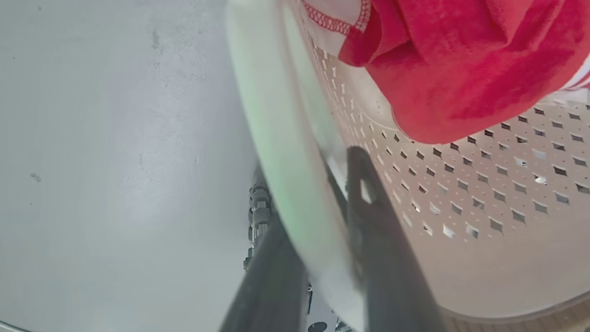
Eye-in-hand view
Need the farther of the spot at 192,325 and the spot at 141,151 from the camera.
The spot at 192,325.
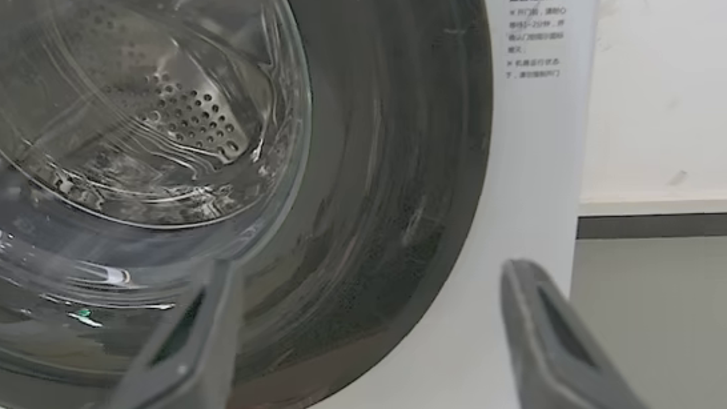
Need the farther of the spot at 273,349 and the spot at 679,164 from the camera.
The spot at 679,164.
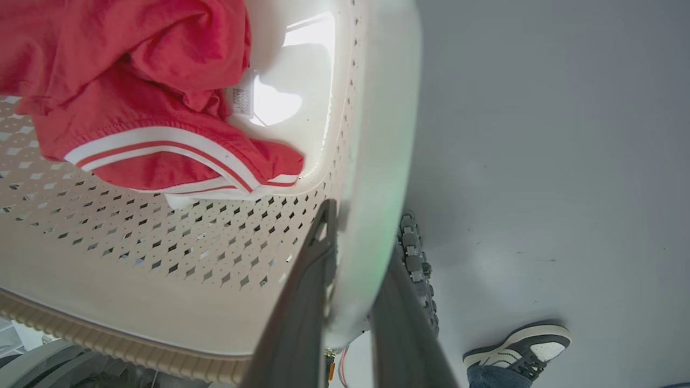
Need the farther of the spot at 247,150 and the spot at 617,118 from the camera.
The spot at 617,118.
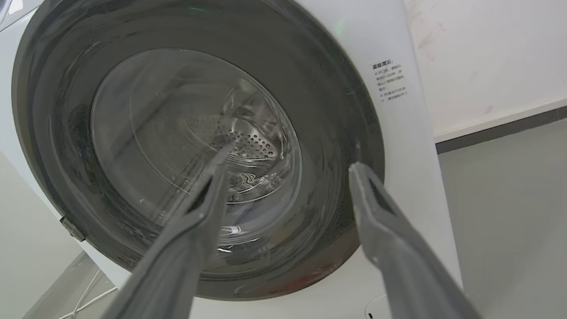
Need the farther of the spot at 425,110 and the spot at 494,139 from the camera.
The spot at 494,139.
